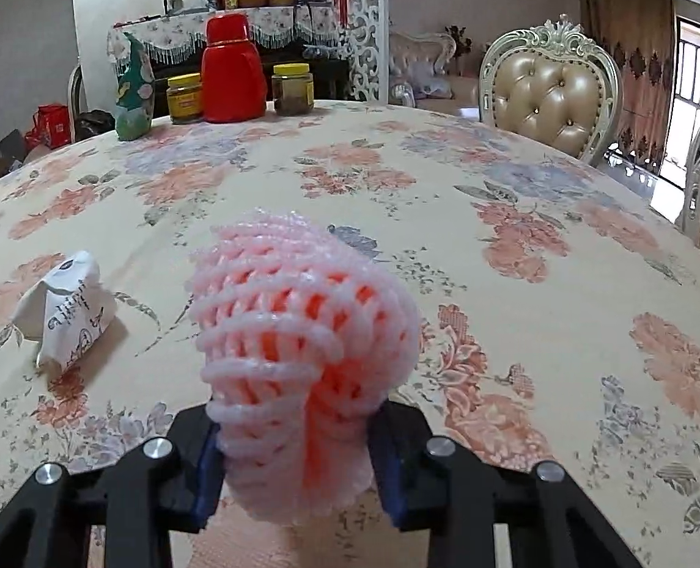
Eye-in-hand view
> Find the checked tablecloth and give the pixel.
not in the image
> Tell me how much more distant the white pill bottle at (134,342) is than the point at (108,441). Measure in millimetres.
no white pill bottle in view
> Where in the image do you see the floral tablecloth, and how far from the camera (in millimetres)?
(515,262), 301 mm
